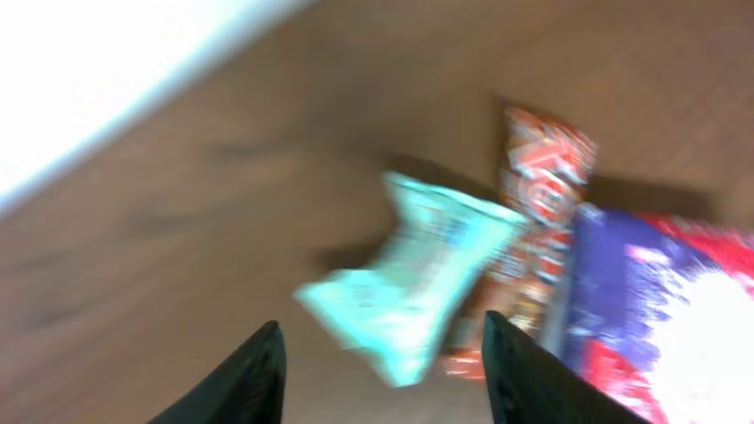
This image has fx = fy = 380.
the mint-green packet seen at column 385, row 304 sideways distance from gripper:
right: 0.6 centimetres
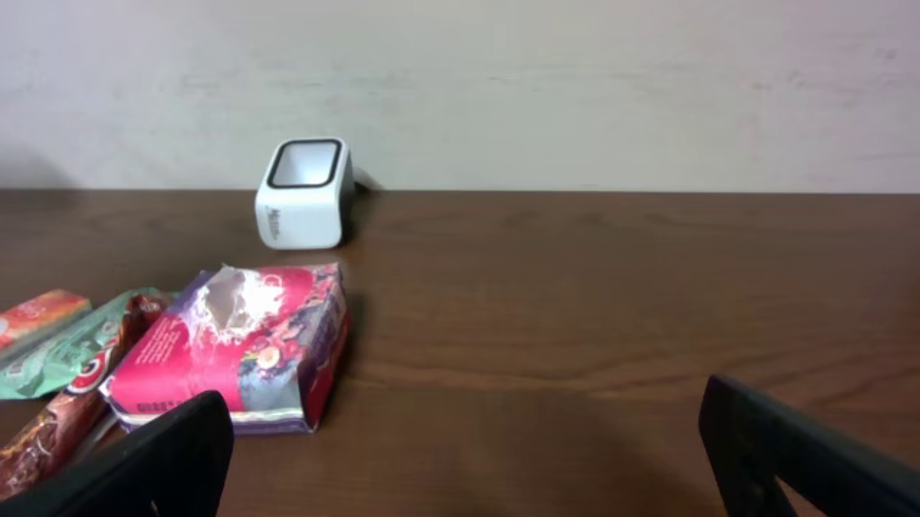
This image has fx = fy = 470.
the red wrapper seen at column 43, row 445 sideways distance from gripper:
left: 23.6 centimetres
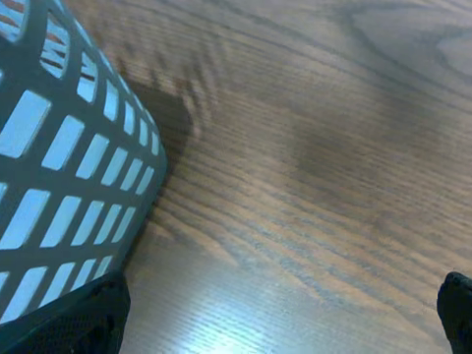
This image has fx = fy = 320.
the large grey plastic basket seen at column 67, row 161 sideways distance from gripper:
left: 9.6 centimetres
